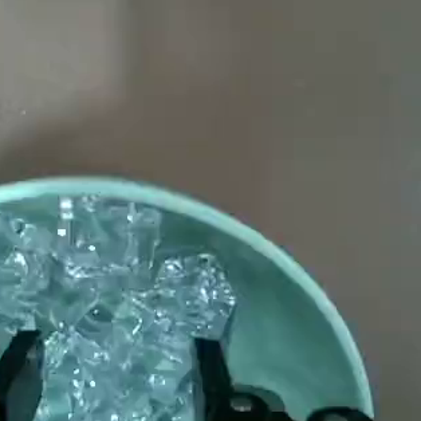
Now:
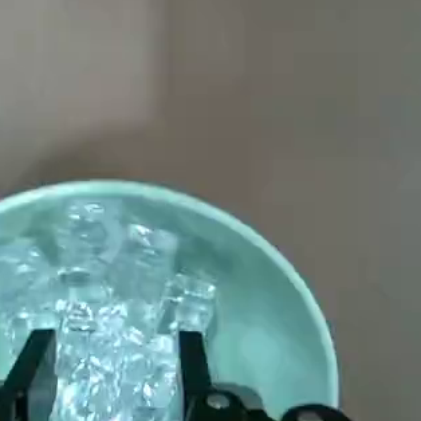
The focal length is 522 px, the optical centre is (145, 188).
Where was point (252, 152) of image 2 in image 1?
[257, 137]
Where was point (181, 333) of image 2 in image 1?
on the gripper
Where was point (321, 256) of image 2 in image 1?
[340, 260]
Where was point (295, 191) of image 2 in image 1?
[310, 182]
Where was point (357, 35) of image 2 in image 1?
out of view
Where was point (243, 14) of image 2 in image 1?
out of view
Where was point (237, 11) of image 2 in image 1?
out of view
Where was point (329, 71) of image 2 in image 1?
[349, 36]
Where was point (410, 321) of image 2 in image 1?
out of view
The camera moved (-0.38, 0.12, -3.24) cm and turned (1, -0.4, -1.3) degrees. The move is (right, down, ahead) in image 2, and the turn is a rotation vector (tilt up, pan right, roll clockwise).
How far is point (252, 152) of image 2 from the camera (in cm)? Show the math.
In image 1: (257, 137)
Lens distortion: small
With the camera's turn undone = (257, 137) rotated by (-1, 0.4, 1.3) degrees = (262, 149)
Shift in x = 262 - 252 = 10 px
Pixels from centre = 262 - 145 = 117 px
Depth = (focal length * move right - pixels from centre * move ahead) / shift = (522 * (-0.38) - 117 * (-3.24)) / 10 = (-198.36 - (-379.08)) / 10 = 180.72 / 10 = 18.1 cm
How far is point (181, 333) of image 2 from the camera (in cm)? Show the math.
In image 1: it moves with the camera, so can't triangulate
Depth by eye: about 14.6 cm
